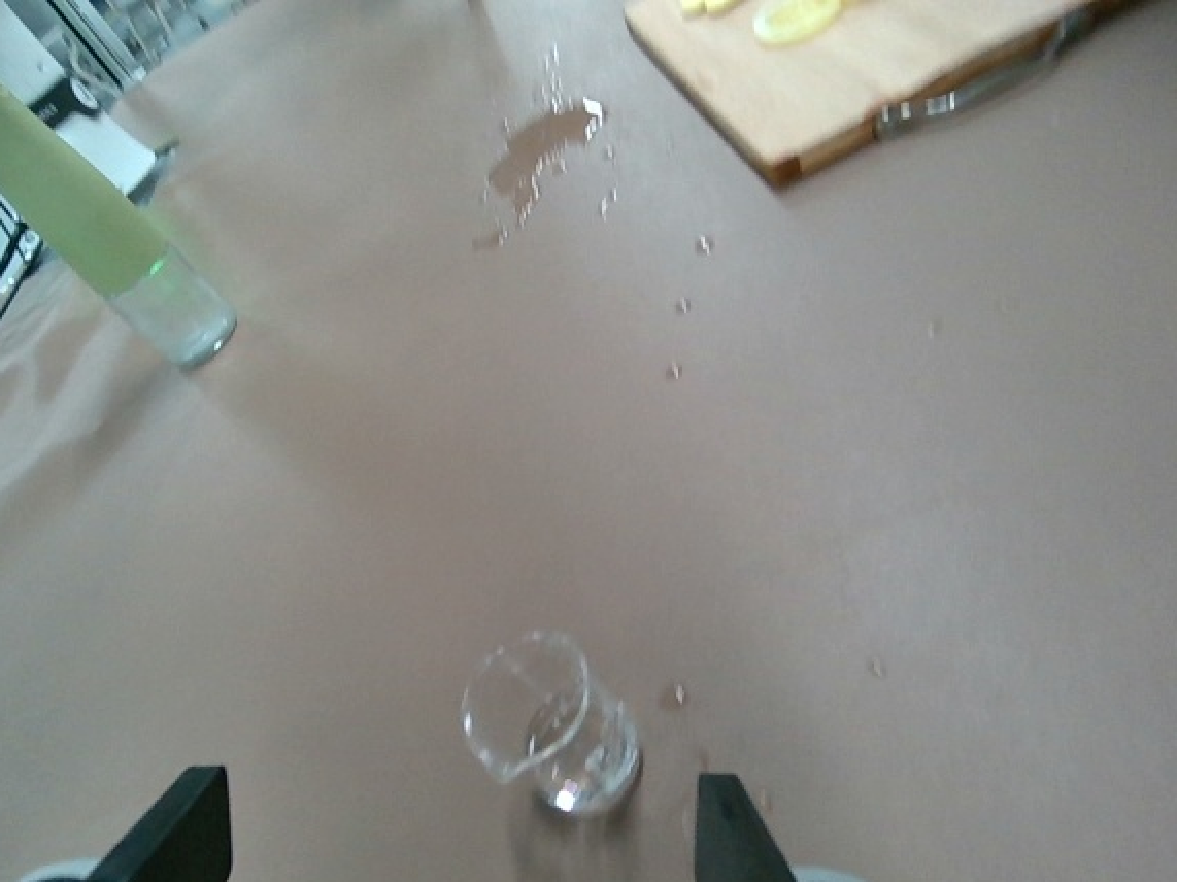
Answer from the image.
Any idea how wide the cup located at [543, 722] is?
56mm
What is the distance between the camera and the cup located at [543, 722]?
326mm
